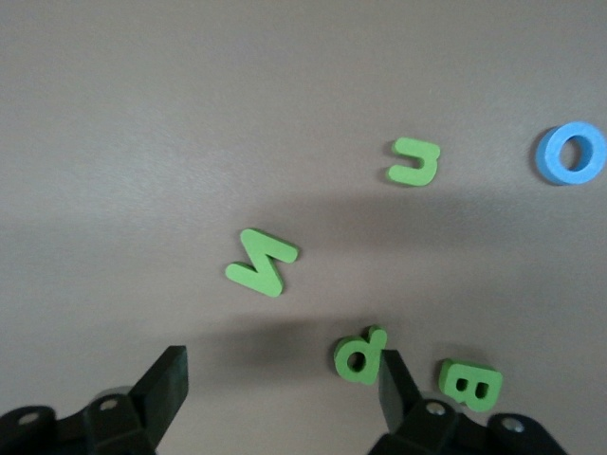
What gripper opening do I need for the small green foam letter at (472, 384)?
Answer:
3.4 cm
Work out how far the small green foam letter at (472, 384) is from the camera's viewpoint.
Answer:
20.1 cm
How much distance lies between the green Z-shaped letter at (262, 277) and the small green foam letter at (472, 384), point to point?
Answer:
13.0 cm
